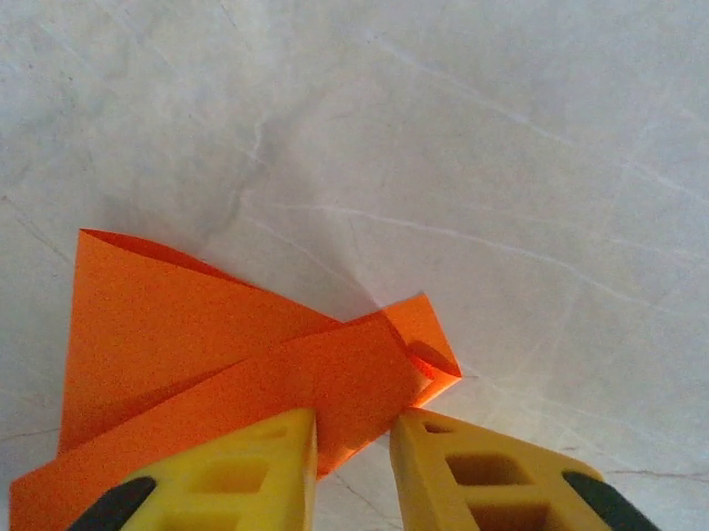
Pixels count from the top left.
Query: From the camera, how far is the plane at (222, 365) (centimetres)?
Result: I'd estimate 9.4 centimetres.
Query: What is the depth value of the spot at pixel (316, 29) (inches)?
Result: 2.7 inches.
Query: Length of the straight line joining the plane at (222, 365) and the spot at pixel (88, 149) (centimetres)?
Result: About 5.1 centimetres.
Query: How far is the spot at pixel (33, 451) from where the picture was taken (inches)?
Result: I'd estimate 4.8 inches.
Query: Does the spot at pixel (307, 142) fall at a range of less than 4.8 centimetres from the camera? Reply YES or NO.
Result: NO
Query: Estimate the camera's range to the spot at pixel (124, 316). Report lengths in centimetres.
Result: It's roughly 9.3 centimetres from the lens.
